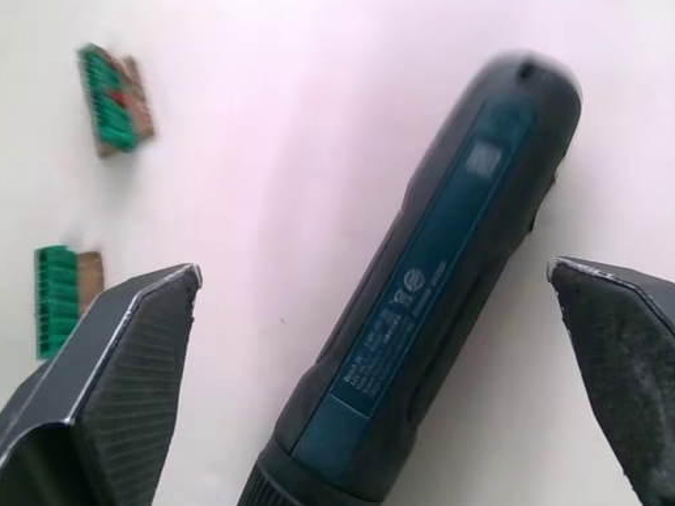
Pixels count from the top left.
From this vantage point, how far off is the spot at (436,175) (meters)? roughly 0.141 m
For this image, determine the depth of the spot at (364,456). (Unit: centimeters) roughly 13.2 cm
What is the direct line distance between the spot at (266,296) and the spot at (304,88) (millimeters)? roughly 83 mm
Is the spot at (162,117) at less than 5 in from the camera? nope
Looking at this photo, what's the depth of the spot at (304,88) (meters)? roughly 0.201 m
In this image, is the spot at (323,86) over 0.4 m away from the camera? nope
